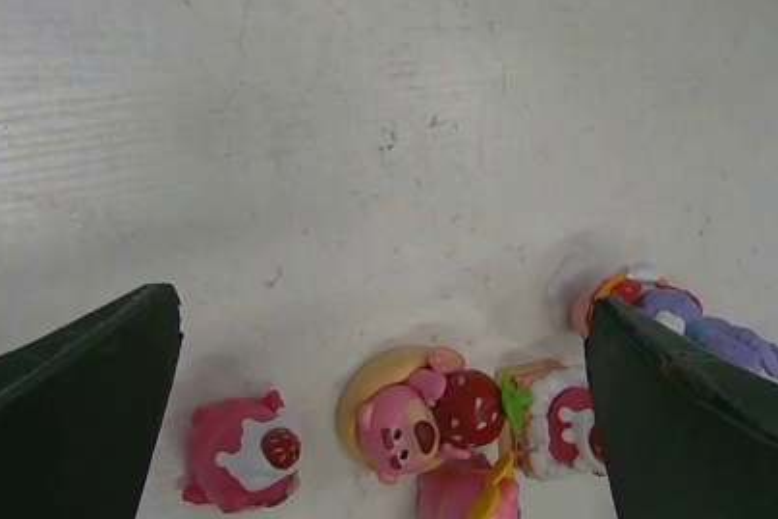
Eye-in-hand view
Prompt: A curtain drawn across the picture starting from the right side would cover which first, the pink cake toy at 240,452 or the pink bear at 406,421?
Response: The pink bear.

Prompt: Would it be wrong to deny that the strawberry cake at 564,415 is to the left of the pink bear at 406,421, from the camera's perspective?
Response: No.

Prompt: To wedge a folded napkin into the gap between the pink cake toy at 240,452 and the strawberry cake at 564,415, which side of the strawberry cake at 564,415 should it go against, from the camera's view: right or left?
Response: Left.

